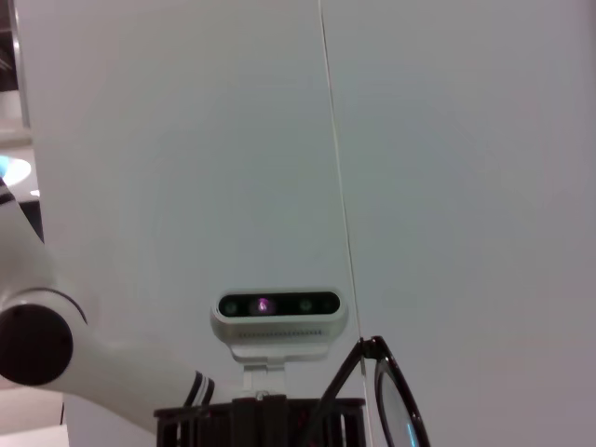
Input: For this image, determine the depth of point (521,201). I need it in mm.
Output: approximately 745 millimetres
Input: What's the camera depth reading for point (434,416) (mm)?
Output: approximately 747 millimetres
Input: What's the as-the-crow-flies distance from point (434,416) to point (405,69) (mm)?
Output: approximately 459 millimetres
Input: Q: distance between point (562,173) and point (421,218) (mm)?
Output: approximately 195 millimetres
